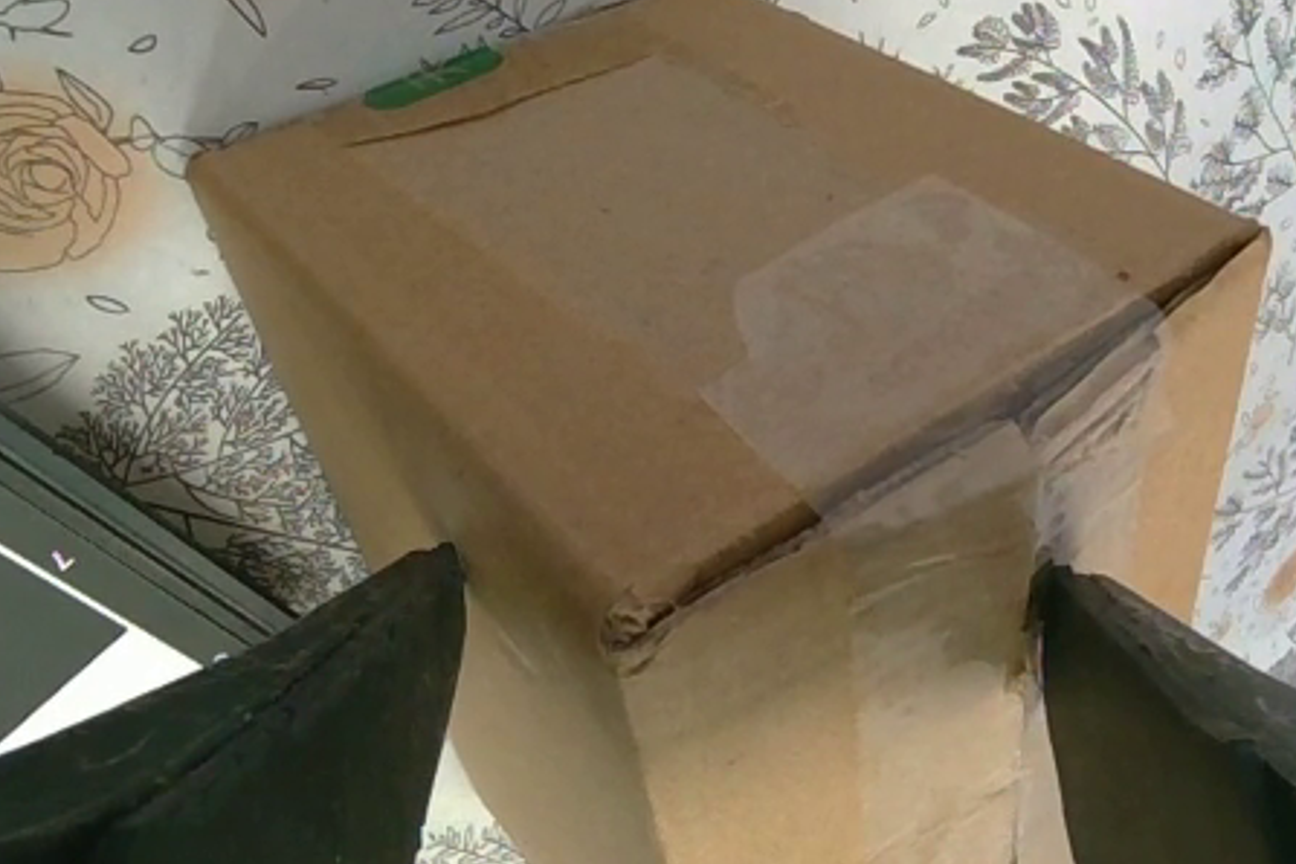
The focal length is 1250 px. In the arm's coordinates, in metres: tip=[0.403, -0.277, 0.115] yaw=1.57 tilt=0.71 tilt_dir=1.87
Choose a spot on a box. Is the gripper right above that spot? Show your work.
Box: at (749, 337)
Where the gripper would land: (758, 593)
Offset right in the image ≈ 0.003 m
Offset up in the image ≈ 0.033 m
Image right, in the arm's axes = (cos(yaw), sin(yaw)) = (cos(1.57), sin(1.57)) = (0.001, 1.000)
Image up, in the arm's axes = (-sin(yaw), cos(yaw)) = (-1.000, 0.001)
Move = offset right × image right + offset up × image up = 0.003 × (0.001, 1.000) + 0.033 × (-1.000, 0.001) = (-0.033, 0.003) m
New position = tip + move = (0.403, -0.277) + (-0.033, 0.003) = (0.370, -0.274) m
Length of the move = √((-0.033)² + 0.003²) = 0.033 m
Lined up (within 0.02 m)? 0.033 ≥ 0.02, so no
